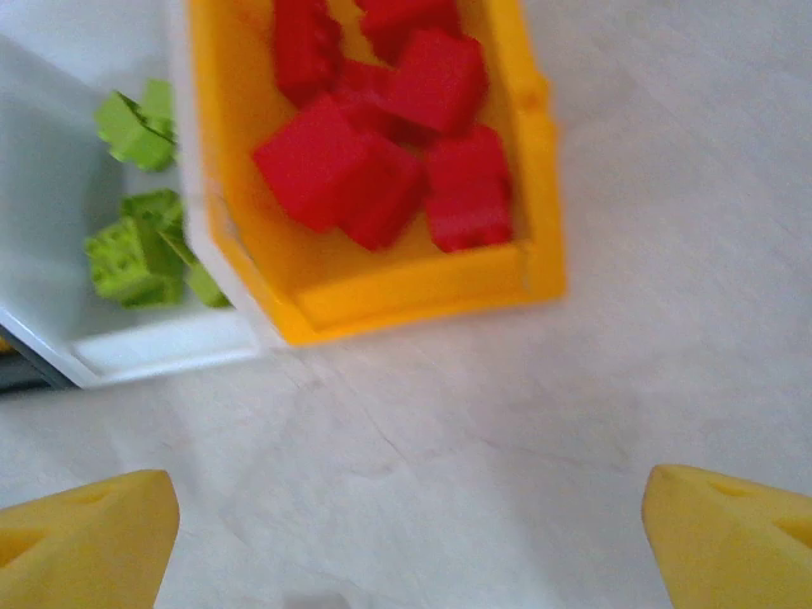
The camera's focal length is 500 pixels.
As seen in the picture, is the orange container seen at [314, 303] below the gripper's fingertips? No.
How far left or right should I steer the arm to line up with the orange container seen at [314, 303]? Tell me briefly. From here, 3.7 cm to the left.
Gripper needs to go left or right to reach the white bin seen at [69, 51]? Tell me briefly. The white bin? left.
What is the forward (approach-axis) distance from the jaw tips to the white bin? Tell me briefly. Approx. 21.4 cm.
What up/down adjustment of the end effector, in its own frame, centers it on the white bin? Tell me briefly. 7.8 cm up.
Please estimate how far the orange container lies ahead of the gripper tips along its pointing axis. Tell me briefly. About 11.4 cm along the axis.
